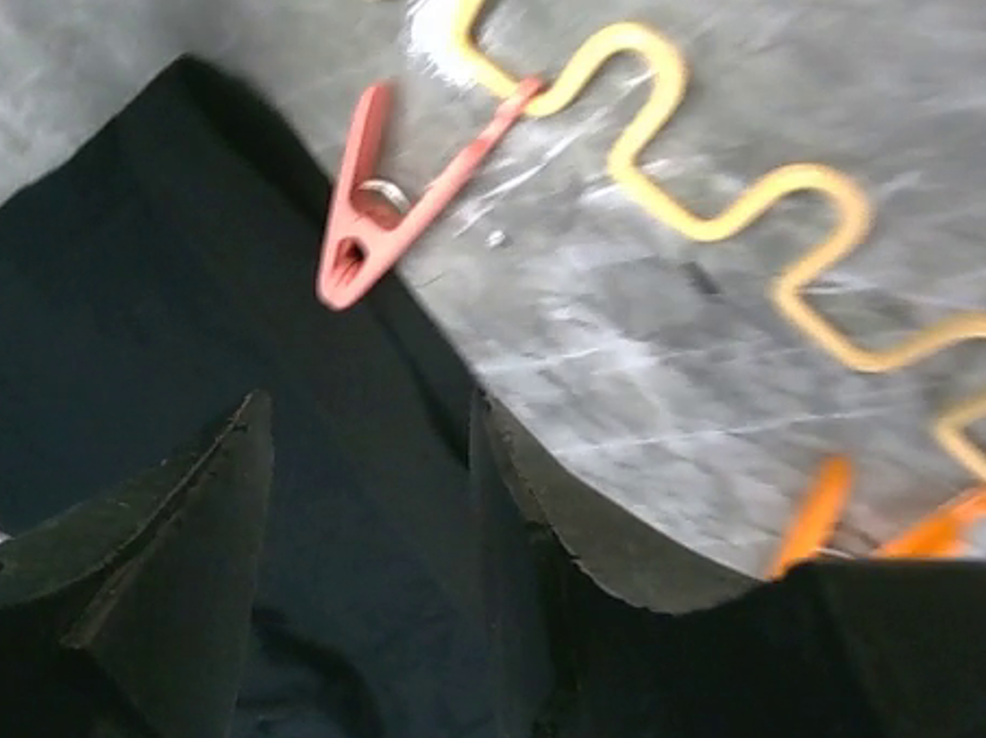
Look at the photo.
Q: Which way should the camera turn, right or left, for the orange clip located at (939, 536) to still be visible after whatever is at the centre of the current view has left the frame?
a. left
b. right
A: b.
Q: Which direction, right or left, do you sweep the orange clip located at (939, 536) to get it farther from the gripper, as the camera sees it?
a. left
b. right
A: b.
